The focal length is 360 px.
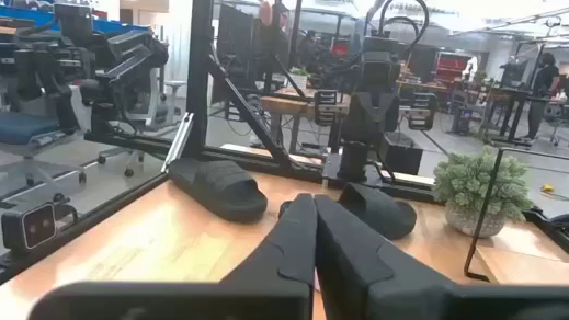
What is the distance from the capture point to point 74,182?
8.644 feet

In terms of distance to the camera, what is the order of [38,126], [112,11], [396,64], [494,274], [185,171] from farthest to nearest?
[112,11] → [38,126] → [185,171] → [396,64] → [494,274]

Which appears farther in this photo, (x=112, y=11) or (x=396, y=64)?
(x=112, y=11)

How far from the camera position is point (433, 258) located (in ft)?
1.726

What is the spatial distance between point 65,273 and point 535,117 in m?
5.480

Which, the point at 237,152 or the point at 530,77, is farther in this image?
the point at 530,77

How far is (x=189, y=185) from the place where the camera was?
62.1 cm

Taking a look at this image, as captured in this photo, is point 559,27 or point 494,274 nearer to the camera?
point 494,274

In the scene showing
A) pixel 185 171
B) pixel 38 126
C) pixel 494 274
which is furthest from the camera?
pixel 38 126

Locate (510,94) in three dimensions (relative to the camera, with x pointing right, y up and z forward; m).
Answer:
(2.847, 0.822, 4.532)

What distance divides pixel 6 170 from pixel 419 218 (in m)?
2.768

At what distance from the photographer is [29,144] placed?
2.057m

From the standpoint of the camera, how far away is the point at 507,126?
4.631 m

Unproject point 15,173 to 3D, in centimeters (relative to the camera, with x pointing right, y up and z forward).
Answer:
(-186.3, -9.5, 243.2)

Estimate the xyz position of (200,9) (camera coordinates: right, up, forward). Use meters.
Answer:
(-0.174, 0.310, 0.733)

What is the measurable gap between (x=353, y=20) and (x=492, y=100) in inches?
81.69

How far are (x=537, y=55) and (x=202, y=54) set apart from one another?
5056 millimetres

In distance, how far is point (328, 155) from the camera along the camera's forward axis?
0.846m

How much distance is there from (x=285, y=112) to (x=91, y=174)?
180.4 centimetres

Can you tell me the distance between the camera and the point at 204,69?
770mm

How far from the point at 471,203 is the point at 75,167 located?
3.003m

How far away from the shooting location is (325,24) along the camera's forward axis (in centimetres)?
416.0

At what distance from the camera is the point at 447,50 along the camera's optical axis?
4.462 meters
